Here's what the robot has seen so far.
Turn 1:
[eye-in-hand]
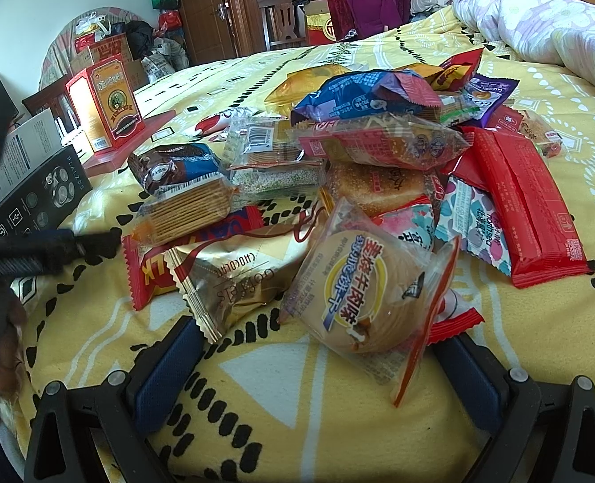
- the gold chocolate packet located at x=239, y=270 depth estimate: 9.9cm.
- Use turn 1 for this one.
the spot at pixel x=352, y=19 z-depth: 104.7cm.
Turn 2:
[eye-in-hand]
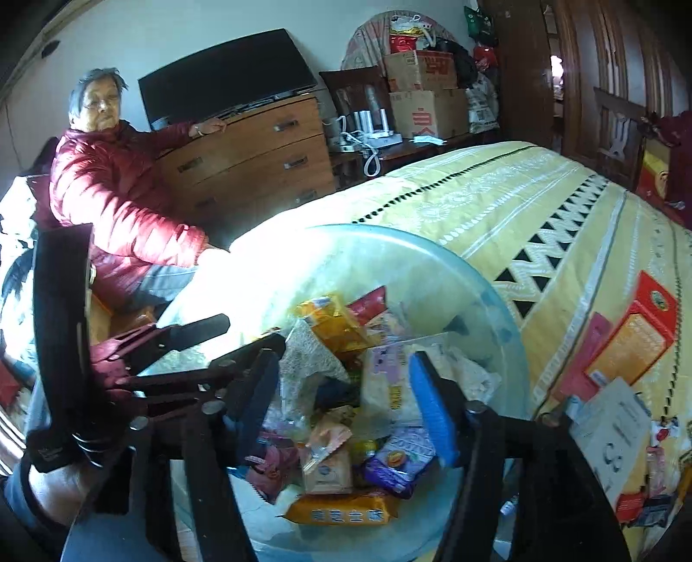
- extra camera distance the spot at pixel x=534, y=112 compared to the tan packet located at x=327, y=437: 122.0cm.
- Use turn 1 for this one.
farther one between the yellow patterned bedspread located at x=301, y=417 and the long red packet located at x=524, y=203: The long red packet.
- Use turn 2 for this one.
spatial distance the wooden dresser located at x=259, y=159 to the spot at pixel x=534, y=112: 216.9cm.
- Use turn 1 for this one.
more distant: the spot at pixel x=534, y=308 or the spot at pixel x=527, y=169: The spot at pixel x=527, y=169.
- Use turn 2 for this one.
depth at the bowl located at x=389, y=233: 29.5cm.
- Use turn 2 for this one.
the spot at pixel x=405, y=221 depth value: 51.9cm.
